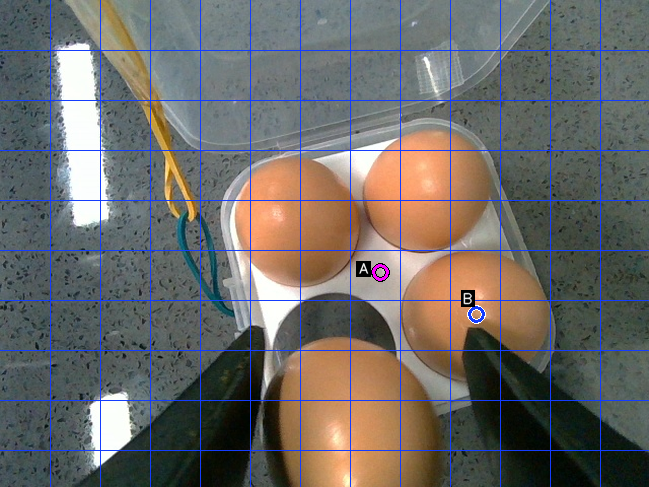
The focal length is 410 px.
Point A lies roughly 46 mm from the fingertips.
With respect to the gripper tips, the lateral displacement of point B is 35 mm to the right.
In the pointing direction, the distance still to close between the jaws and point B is 13 mm.
